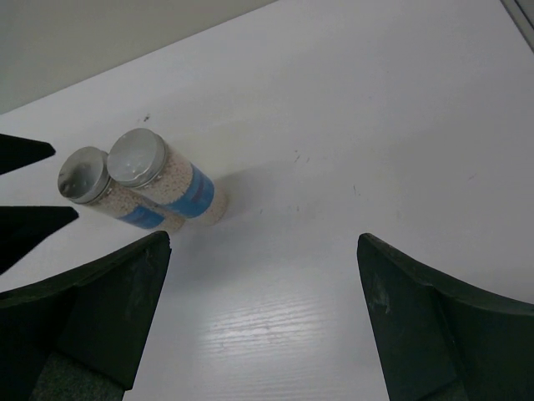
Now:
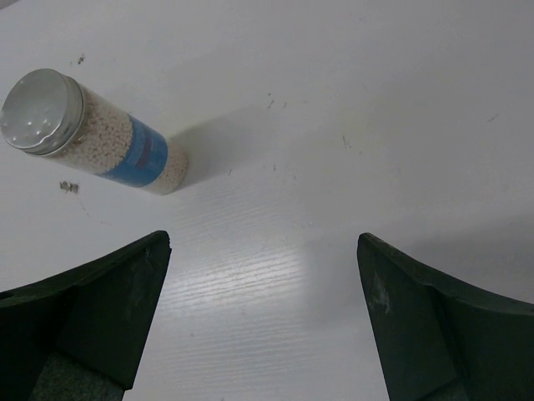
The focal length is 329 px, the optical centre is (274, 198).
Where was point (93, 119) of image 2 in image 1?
[169, 163]
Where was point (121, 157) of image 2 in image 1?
[182, 193]
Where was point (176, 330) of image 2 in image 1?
[208, 340]
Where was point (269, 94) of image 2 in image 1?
[296, 151]
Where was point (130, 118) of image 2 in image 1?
[191, 164]
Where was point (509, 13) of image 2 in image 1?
[484, 99]
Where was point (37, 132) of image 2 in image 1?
[133, 171]
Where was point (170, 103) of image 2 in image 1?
[216, 154]
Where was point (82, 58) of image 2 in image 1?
[147, 117]
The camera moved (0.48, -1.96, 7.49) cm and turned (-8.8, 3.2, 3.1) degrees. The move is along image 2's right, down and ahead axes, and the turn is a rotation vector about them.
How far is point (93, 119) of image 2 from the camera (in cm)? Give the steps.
Match in image 1: (169, 163)
Lens distortion: small
Without the rotation = (169, 163) rotated by (8.8, -3.2, -3.1) degrees = (142, 116)
Shift in x = 142 - 93 = 49 px
Pixels from centre = 142 - 274 = -132 px
Depth = (focal length * move right - pixels from centre * move ahead) / shift = (329 * 0.48 - (-132) * 7.49) / 49 = (157.92 - (-988.68)) / 49 = 1146.6 / 49 = 23.4 cm
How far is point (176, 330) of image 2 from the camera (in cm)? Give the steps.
Match in image 1: (208, 340)
Lens distortion: small
Without the rotation = (208, 340) rotated by (8.8, -3.2, -3.1) degrees = (199, 288)
Shift in y = 288 - 330 = -42 px
Pixels from centre = 288 - 198 = 90 px
Depth = (focal length * move down - pixels from centre * move ahead) / shift = (329 * (-1.96) - 90 * 7.49) / (-42) = (-644.84 - 674.1) / (-42) = -1318.94 / (-42) = 31.4 cm
